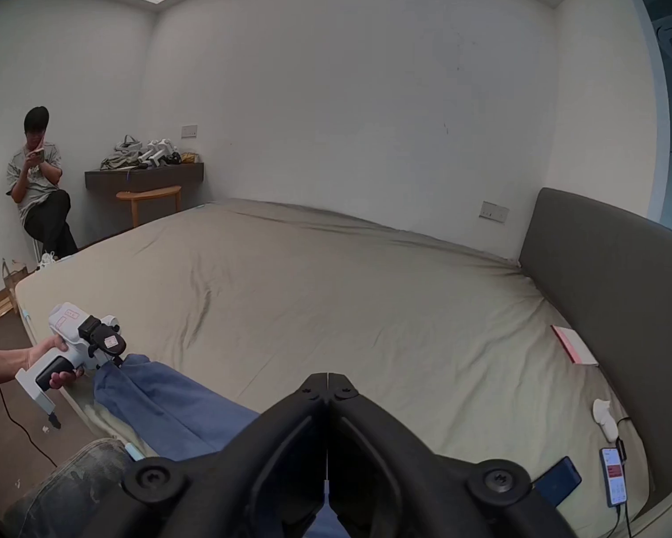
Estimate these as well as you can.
[request] Figure out whether point column 238, row 197 or the shelf at column 145, row 175 is nearer the camera.
[reply] the shelf at column 145, row 175
[request] How far does point column 329, row 207 lie from the point of view of this shot in cm?
[reply] 152 cm
[request] what depth is point column 331, row 113 at
[cm]
[reply] 129 cm
[request] what depth is point column 363, row 210 at
[cm]
[reply] 147 cm
[request] Estimate the true distance between point column 144, row 334 and the shelf at column 145, row 175. [cm]
[reply] 125 cm
[request] Which is farther away in this picture, point column 144, row 334 or point column 267, row 216?
[reply] point column 267, row 216
